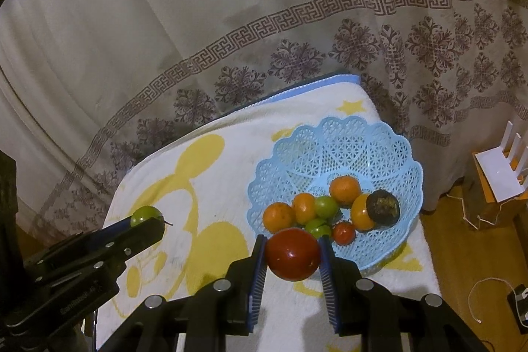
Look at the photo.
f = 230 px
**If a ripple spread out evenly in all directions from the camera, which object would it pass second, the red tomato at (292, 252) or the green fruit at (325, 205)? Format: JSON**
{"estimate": "the green fruit"}

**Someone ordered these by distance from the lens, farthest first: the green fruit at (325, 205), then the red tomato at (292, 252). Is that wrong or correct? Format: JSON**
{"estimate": "correct"}

